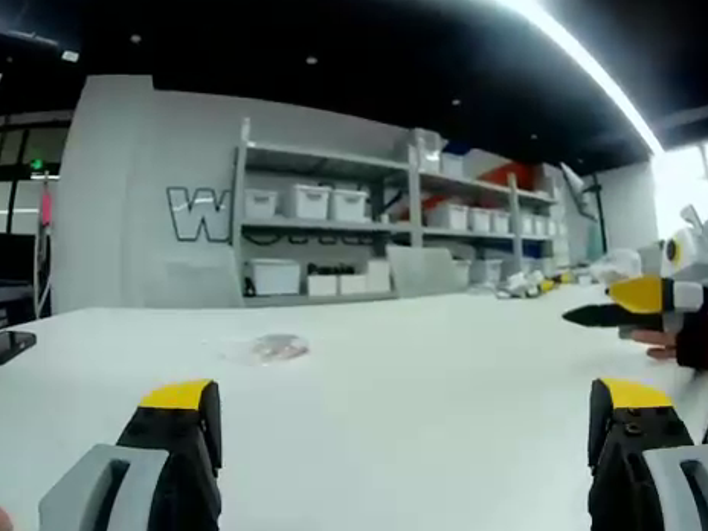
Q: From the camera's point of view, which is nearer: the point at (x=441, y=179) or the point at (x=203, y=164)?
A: point at (x=203, y=164)
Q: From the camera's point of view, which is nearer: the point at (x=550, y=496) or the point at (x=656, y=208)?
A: point at (x=550, y=496)
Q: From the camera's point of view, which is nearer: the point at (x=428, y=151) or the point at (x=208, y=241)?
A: point at (x=208, y=241)
